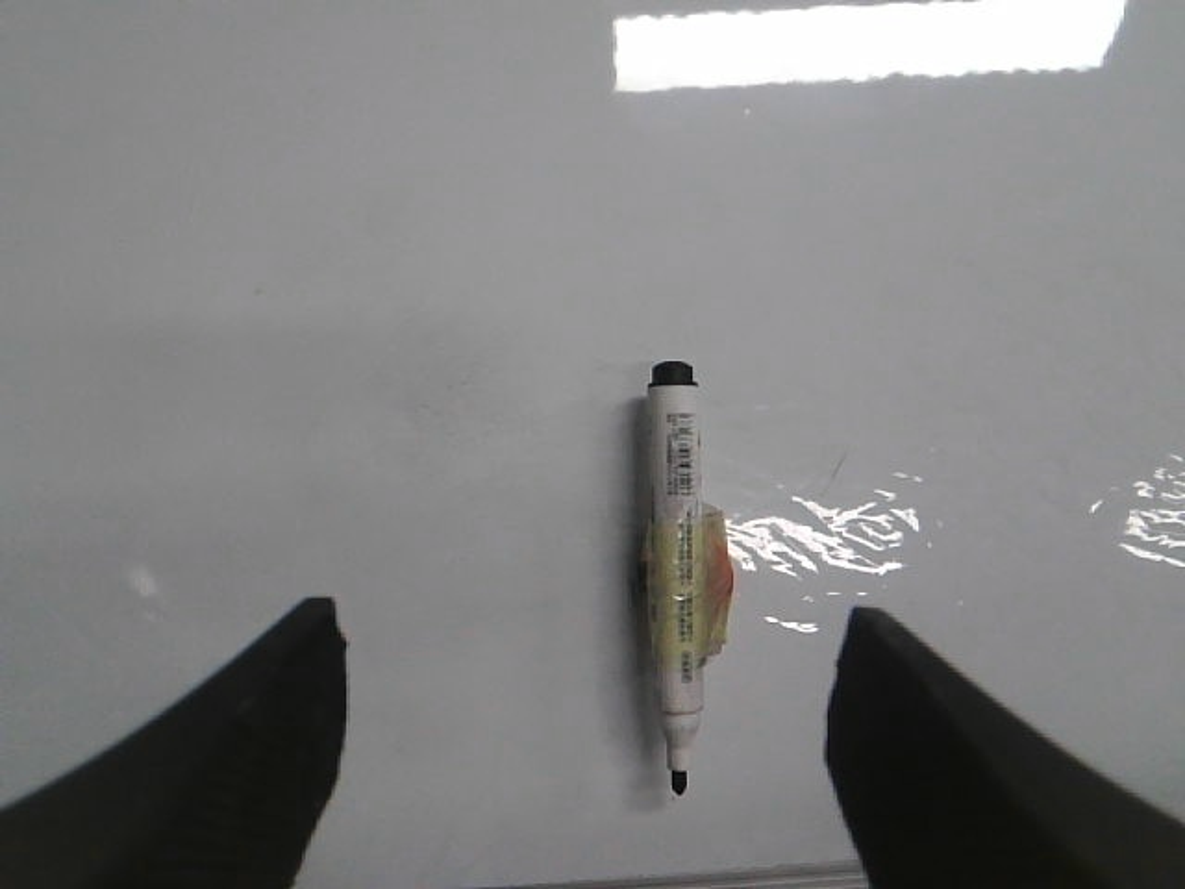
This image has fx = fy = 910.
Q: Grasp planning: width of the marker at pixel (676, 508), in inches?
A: ~0.6 inches
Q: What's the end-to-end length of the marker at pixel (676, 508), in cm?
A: ~13.2 centimetres
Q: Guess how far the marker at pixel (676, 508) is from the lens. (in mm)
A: ~270 millimetres
